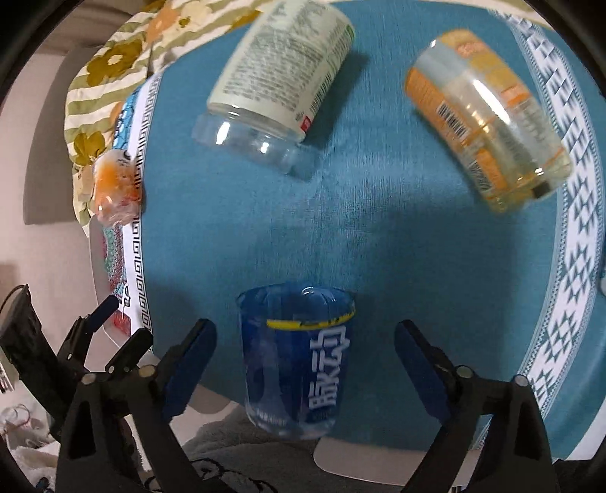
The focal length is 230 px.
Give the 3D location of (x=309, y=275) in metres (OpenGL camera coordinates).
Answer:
(0.004, -0.011, -0.154)

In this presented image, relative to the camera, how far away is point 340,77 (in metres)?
0.122

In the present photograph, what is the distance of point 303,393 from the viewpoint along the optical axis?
0.328 feet

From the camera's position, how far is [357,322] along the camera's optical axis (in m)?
0.146

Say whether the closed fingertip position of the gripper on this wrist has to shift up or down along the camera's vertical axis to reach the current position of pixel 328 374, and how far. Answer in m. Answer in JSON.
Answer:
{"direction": "down", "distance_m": 0.020}

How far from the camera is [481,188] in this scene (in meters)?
0.084

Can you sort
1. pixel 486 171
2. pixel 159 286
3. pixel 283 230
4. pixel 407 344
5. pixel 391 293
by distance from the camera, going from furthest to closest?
pixel 159 286 > pixel 283 230 > pixel 391 293 > pixel 407 344 > pixel 486 171

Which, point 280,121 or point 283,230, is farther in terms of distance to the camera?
point 283,230

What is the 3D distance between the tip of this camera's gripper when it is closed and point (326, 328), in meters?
0.035

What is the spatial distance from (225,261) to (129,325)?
0.844ft

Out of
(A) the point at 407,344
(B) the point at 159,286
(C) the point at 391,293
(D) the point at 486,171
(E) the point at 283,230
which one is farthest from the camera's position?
(B) the point at 159,286

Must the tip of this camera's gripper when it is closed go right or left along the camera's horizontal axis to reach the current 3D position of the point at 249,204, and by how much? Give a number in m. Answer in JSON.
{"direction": "left", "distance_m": 0.041}

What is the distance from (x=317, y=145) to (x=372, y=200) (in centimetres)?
5.0

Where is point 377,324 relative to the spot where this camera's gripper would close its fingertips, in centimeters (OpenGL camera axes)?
(4.6, -0.6, -1.1)

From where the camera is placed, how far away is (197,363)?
8.5 cm

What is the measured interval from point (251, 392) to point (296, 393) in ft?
0.093

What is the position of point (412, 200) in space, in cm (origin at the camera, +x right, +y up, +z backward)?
(6.3, 3.4, -12.1)

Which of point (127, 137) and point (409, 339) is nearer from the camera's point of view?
point (409, 339)

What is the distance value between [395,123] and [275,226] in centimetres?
10.5

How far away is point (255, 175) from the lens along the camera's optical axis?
15.9cm

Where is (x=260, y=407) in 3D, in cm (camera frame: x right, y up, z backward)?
(-2.3, -8.1, -10.7)

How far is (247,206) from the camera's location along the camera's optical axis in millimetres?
166

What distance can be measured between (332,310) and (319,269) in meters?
0.047

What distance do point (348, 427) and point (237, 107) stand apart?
0.239 metres

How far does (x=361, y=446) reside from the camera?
15.5 centimetres

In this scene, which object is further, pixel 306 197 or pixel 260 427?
pixel 306 197

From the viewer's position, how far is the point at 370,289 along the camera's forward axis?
0.139m
